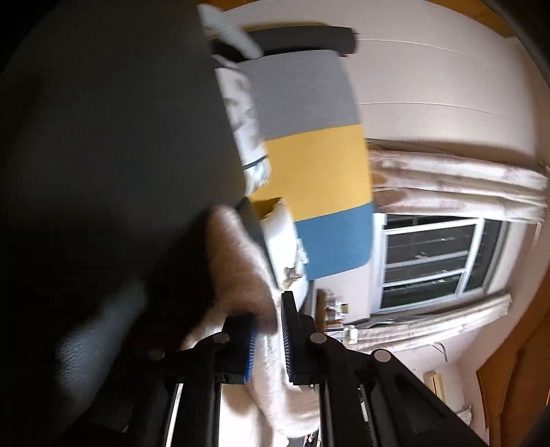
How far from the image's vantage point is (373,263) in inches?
55.80

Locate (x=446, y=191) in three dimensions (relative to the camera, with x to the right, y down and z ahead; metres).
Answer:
(0.981, -0.272, 0.854)

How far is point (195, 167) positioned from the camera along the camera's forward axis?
0.649 ft

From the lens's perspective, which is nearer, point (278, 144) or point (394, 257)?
point (278, 144)

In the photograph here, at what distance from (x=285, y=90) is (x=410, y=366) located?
3.20 metres

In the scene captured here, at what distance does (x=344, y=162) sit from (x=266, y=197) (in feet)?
1.23

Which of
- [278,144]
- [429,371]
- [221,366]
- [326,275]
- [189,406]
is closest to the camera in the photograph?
[189,406]

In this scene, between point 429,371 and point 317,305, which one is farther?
point 429,371

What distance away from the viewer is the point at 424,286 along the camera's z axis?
1571 millimetres

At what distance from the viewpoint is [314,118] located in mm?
735

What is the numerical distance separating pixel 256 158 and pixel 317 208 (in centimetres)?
40.7

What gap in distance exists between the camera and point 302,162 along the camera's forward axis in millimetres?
817

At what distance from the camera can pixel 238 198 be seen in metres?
0.30

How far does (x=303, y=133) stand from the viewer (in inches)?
30.06

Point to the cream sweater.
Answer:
(237, 261)

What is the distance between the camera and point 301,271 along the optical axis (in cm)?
88.7

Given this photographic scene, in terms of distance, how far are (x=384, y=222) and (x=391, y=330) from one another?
0.96 meters

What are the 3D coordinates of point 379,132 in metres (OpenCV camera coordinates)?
(0.581, -0.574, 0.912)

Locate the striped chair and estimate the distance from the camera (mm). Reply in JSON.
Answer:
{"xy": [320, 165], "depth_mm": 824}
